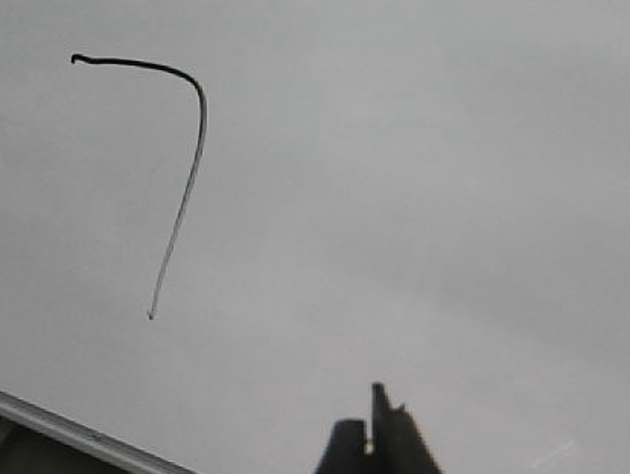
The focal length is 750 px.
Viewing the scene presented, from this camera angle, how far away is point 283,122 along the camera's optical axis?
0.388m

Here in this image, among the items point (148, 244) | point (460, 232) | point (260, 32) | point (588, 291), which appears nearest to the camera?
point (588, 291)

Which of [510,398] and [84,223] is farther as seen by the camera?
[84,223]

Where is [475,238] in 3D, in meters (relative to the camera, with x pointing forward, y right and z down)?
(0.350, 0.076, 0.001)

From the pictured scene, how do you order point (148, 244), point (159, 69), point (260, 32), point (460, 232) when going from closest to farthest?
1. point (460, 232)
2. point (260, 32)
3. point (159, 69)
4. point (148, 244)

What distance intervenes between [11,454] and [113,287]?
0.978 meters

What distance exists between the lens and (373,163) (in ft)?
1.207

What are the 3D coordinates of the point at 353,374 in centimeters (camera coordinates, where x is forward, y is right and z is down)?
(39.9, 2.1, 7.4)

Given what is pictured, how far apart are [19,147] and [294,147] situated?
7.79 inches

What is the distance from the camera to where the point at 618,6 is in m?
0.301

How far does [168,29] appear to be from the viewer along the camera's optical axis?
1.355ft

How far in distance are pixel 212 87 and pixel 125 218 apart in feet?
0.341

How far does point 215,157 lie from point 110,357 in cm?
15.8

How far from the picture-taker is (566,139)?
1.049 ft

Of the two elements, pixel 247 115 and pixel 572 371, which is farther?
pixel 247 115

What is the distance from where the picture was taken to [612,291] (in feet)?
1.061

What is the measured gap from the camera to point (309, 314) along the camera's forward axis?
407mm

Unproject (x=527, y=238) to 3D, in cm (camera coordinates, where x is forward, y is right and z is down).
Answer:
(33.8, 9.7, 0.1)

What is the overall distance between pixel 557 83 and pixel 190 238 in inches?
8.74

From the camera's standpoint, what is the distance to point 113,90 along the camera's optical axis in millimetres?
441

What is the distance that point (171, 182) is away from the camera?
0.436 meters

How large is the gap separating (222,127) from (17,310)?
21.4cm

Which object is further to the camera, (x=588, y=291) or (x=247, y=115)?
(x=247, y=115)
